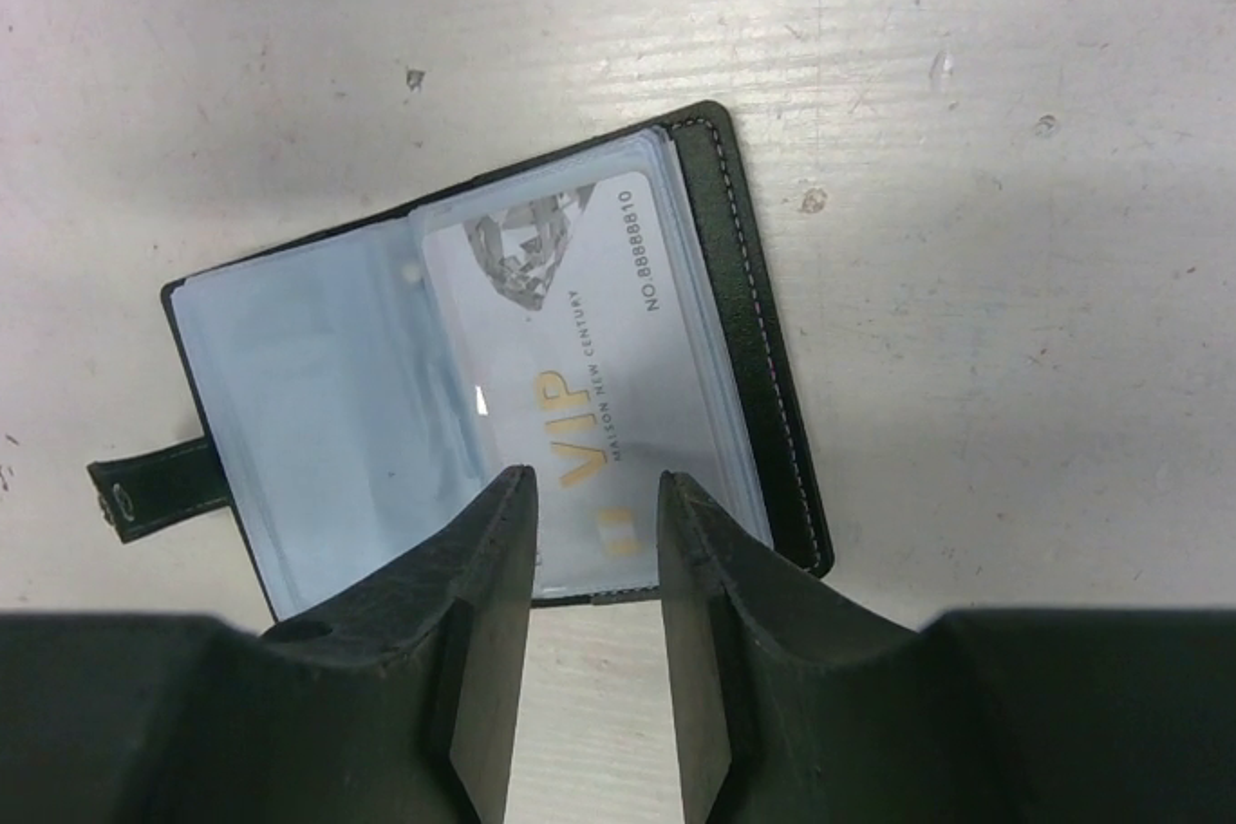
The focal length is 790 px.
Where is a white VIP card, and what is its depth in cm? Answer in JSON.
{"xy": [550, 271], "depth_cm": 16.8}
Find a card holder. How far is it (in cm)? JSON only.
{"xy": [698, 127], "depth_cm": 15.7}
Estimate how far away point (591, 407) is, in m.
0.173
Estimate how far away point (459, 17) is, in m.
0.173
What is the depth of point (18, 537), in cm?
26.1
